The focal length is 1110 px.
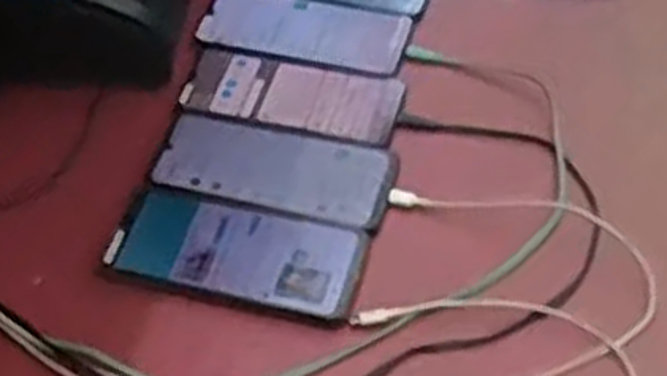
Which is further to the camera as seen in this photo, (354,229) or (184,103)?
(184,103)

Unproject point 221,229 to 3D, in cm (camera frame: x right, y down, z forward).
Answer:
(-7.7, 2.8, 76.1)

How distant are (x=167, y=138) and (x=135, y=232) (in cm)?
9.8

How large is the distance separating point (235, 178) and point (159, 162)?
0.062 metres

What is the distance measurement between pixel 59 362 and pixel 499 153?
0.354 m

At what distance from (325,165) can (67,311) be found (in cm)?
21.0

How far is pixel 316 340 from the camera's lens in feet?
2.337

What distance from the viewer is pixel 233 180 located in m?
0.798

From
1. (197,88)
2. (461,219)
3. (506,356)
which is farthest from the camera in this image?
(197,88)

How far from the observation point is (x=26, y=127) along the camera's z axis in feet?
2.772

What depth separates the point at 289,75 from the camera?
2.880ft

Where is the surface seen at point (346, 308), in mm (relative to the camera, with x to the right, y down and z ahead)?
(8, 79, 729)

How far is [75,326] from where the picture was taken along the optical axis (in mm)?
721

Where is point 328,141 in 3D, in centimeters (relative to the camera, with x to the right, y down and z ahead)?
(-0.4, -3.3, 81.5)

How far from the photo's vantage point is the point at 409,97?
882 millimetres

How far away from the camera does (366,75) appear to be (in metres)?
0.870

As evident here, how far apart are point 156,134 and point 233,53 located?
0.103m

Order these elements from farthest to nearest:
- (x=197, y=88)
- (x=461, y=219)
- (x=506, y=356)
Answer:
(x=197, y=88), (x=461, y=219), (x=506, y=356)

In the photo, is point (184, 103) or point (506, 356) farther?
point (184, 103)

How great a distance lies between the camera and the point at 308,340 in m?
0.713

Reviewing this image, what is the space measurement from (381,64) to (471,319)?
0.805 feet

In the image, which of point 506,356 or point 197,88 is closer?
point 506,356

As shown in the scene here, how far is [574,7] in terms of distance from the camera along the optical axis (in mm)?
972
